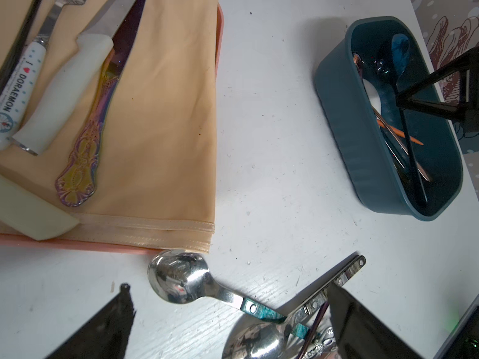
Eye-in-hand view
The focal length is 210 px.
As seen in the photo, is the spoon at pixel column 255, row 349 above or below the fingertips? below
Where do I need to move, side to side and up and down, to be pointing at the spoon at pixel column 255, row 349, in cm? 2.5 right, 14.7 down
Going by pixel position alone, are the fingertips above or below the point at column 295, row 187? below
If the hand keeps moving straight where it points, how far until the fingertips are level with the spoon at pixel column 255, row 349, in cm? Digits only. 5.1
